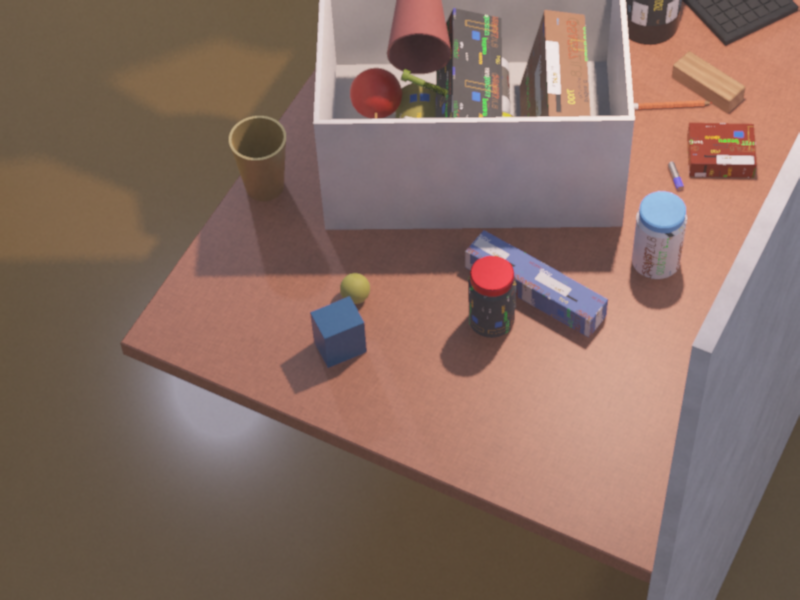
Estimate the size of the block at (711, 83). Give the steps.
Physical size ~ 10.5 cm
Opposite edges: (676, 62), (739, 101)
Apparent size = sqrt((739 - 676)**2 + (101 - 62)**2) = 74 px
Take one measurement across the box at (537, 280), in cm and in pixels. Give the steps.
Physical size ~ 5.5 cm
Opposite edges: (525, 301), (546, 265)
Apparent size = sqrt((546 - 525)**2 + (301 - 265)**2) = 42 px
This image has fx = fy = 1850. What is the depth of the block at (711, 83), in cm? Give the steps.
Depth = focal length * physical size / apparent size = 1850 * 10.5 / 74 = 262.5 cm
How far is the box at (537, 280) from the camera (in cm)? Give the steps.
Depth = focal length * physical size / apparent size = 1850 * 5.5 / 42 = 242.3 cm
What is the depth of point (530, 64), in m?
2.546
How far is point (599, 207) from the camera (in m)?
2.448
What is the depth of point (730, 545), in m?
2.800
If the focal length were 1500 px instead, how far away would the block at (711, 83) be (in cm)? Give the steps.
Depth = focal length * physical size / apparent size = 1500 * 10.5 / 74 = 212.8 cm
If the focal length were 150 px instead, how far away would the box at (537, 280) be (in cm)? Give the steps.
Depth = focal length * physical size / apparent size = 150 * 5.5 / 42 = 19.6 cm
